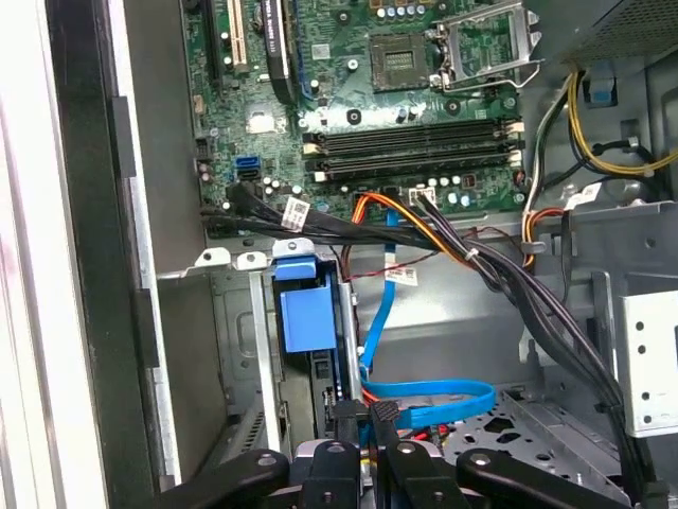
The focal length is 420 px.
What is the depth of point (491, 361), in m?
0.338
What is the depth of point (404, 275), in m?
0.276
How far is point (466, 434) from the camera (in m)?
0.284
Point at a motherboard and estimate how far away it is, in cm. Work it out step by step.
Pixel: (328, 101)
Edge pixels: (192, 109), (518, 109)
Size in the image = 518 − 192 = 326 px
Actual size ≈ 24.5 cm
Distance from the camera = focal length × actual size ÷ size in the image = 420 × 24.5 ÷ 326 = 31.6 cm
